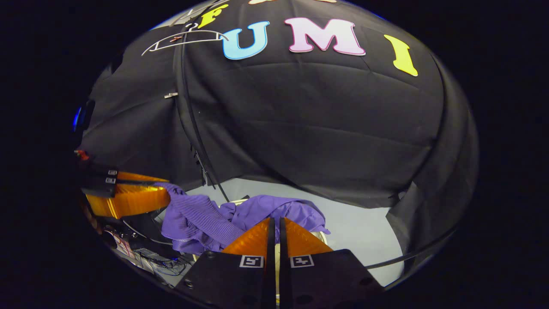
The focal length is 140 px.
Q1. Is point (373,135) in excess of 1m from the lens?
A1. no

